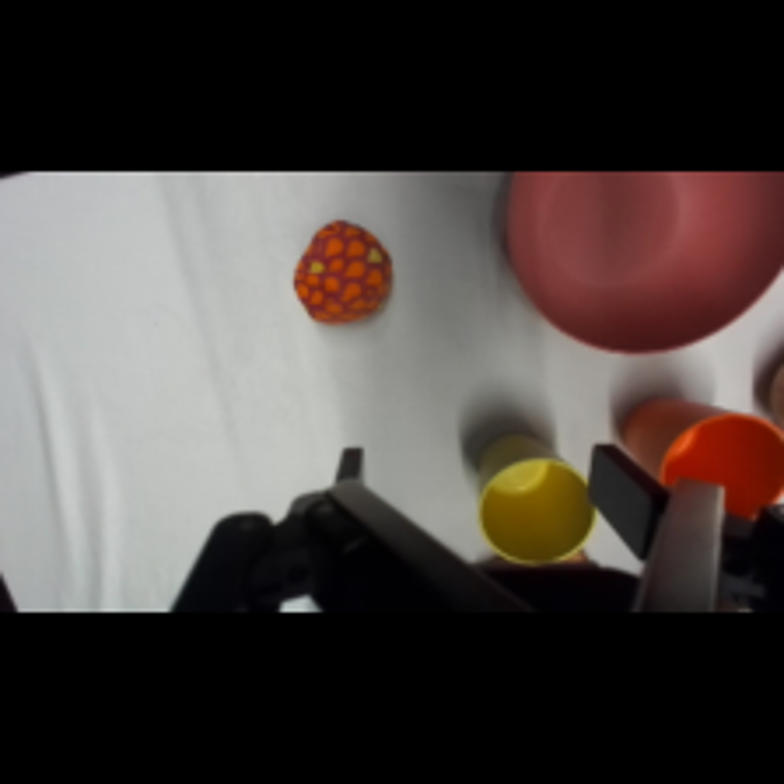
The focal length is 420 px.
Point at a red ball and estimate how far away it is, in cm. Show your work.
Pixel: (341, 271)
Endpoints: (322, 323), (367, 232)
Apparent size = sqrt((367 - 322)**2 + (323 - 232)**2) = 102 px
Real size ~ 7.0 cm
Depth = focal length * real size / apparent size = 420 * 7.0 / 102 = 28.8 cm
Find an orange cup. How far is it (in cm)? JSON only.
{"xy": [726, 460], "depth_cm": 31.3}
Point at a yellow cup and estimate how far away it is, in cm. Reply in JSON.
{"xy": [537, 502], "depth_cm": 34.3}
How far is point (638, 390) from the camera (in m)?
0.339
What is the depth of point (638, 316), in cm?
30.3
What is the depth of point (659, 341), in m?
0.277
